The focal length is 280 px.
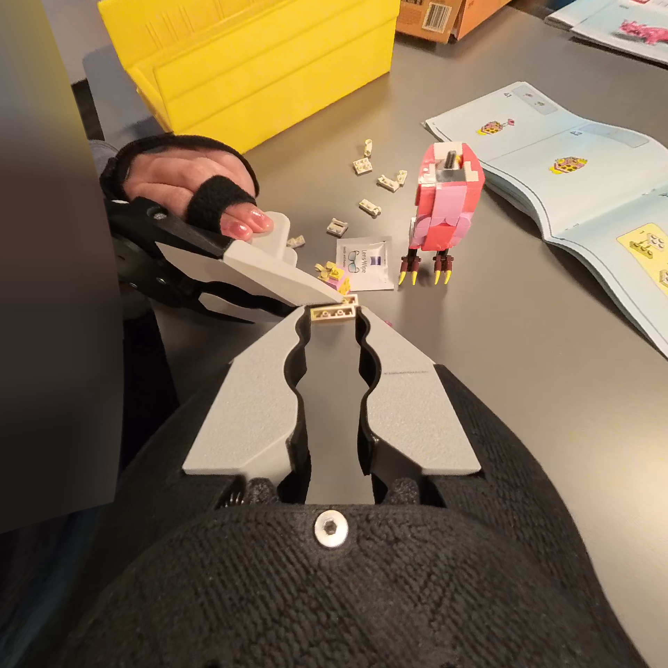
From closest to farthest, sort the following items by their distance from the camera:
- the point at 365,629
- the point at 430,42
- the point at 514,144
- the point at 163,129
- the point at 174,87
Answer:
the point at 365,629, the point at 174,87, the point at 514,144, the point at 163,129, the point at 430,42

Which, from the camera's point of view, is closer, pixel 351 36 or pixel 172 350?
pixel 172 350

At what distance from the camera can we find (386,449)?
6.8cm

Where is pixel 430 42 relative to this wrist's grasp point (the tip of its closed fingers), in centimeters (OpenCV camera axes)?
(13.1, -38.0, 22.5)

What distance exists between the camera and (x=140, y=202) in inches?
5.58

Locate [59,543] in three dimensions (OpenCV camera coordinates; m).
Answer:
(-0.197, 0.151, 0.202)

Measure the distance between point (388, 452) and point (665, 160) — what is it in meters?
0.355

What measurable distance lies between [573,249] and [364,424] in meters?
0.241

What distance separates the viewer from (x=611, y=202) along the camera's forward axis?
0.767 ft

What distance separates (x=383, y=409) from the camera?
78 mm

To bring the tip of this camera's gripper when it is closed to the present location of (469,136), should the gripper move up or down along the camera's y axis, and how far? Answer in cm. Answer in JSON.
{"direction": "up", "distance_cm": 19.3}

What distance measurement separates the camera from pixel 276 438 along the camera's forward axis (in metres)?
0.070

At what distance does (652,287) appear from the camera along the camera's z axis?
19.9 cm

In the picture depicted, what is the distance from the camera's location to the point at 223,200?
0.151 meters

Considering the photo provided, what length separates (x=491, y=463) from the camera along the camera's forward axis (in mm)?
65

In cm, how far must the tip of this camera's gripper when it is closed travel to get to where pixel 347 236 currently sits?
13.8

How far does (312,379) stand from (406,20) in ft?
1.607

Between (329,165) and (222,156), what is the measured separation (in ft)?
0.503

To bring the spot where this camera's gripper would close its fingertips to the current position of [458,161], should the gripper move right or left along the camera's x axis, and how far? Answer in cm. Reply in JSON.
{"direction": "right", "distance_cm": 7.3}

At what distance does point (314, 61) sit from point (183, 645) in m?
0.426

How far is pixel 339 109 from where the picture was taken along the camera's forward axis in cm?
34.7

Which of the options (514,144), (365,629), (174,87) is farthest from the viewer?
(514,144)

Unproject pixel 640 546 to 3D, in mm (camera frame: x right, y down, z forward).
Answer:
(164, 114, 150)

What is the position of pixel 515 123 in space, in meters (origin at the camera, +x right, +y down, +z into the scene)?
(0.189, -0.220, 0.292)

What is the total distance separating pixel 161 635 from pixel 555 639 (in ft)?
0.179

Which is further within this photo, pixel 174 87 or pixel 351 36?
pixel 351 36

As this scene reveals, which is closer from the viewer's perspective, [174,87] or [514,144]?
[174,87]
